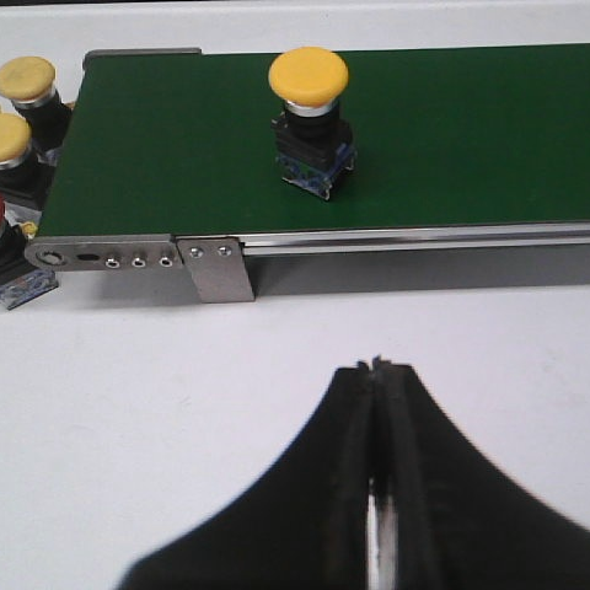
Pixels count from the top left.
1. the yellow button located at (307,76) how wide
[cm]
Around 3.7 centimeters
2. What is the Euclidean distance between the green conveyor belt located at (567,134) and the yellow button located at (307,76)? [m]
Around 0.172 meters
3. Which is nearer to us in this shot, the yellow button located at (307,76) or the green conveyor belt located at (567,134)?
The yellow button
